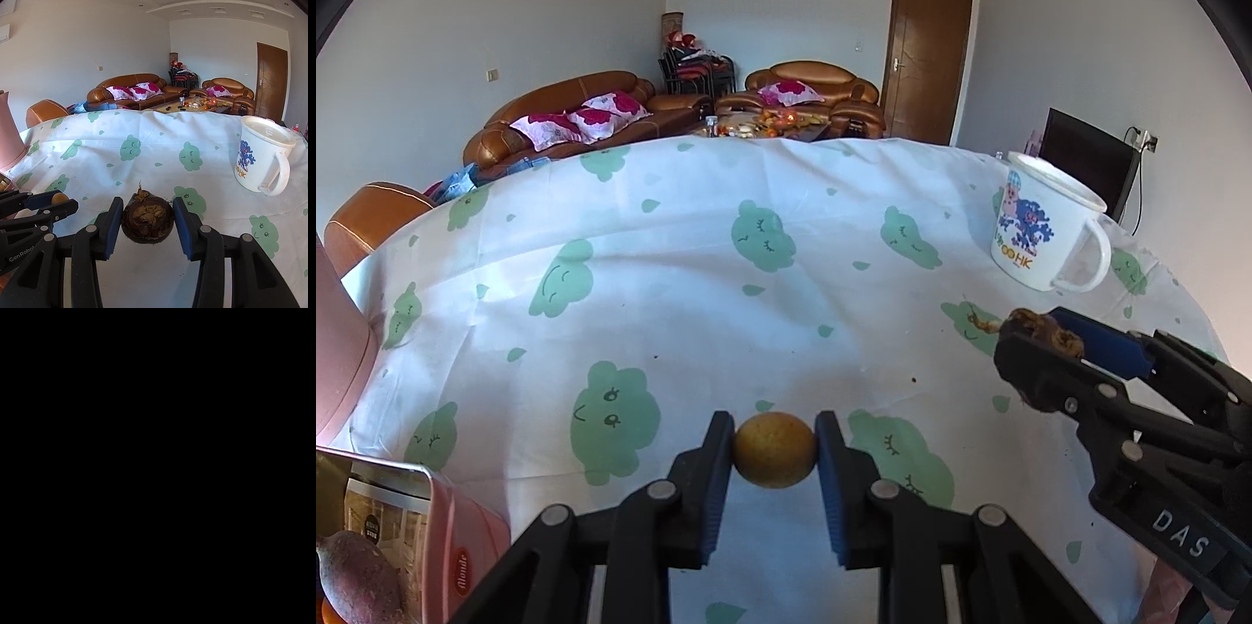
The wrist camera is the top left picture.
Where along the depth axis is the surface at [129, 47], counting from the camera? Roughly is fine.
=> 266 centimeters
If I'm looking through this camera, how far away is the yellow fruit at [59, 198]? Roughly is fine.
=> 14 centimeters
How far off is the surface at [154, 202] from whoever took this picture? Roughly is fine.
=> 11 centimeters
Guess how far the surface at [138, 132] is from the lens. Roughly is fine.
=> 31 centimeters
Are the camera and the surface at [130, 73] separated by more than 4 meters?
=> no
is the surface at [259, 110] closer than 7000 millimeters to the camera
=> yes
